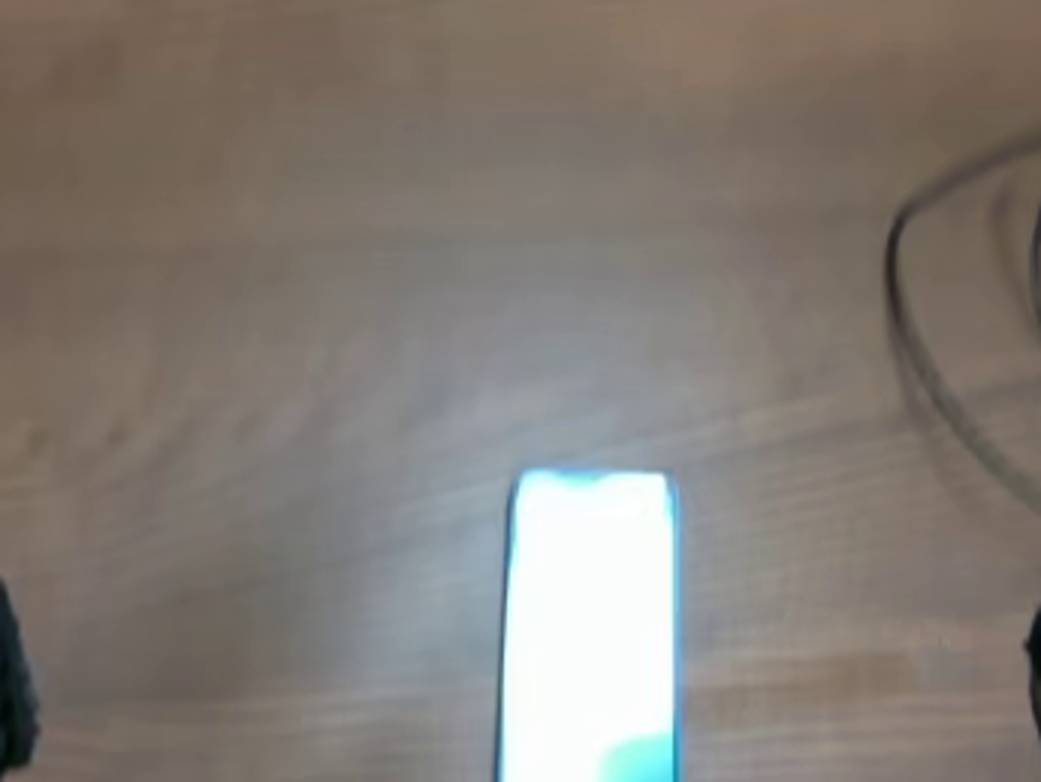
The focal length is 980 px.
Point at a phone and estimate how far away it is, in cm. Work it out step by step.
Position in the image: (586, 771)
Opposite edges: (505, 650), (677, 650)
Apparent size = 677 − 505 = 172 px
Actual size ≈ 7.5 cm
Distance from the camera = focal length × actual size ÷ apparent size = 980 × 7.5 ÷ 172 = 42.7 cm
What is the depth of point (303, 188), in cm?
49.6
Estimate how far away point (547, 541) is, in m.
0.44
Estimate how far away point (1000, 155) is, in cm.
55.9
